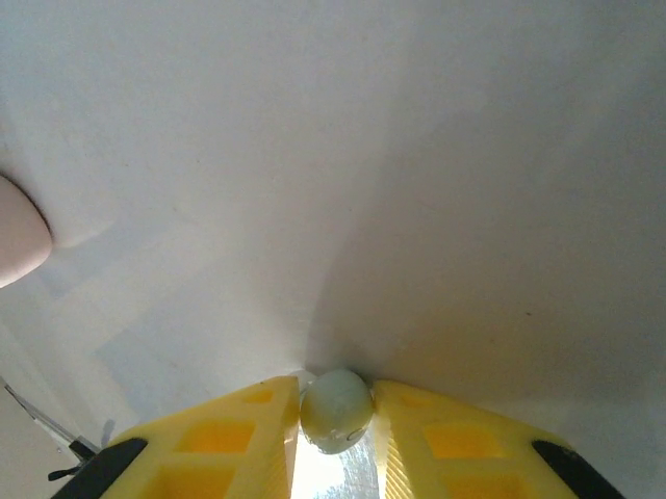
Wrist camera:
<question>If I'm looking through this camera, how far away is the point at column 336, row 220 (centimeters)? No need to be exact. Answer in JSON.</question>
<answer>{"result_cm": 7}</answer>
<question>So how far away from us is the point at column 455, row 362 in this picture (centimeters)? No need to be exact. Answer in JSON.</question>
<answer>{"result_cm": 7}</answer>
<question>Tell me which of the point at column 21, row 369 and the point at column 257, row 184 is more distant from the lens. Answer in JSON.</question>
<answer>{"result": "point at column 21, row 369"}</answer>
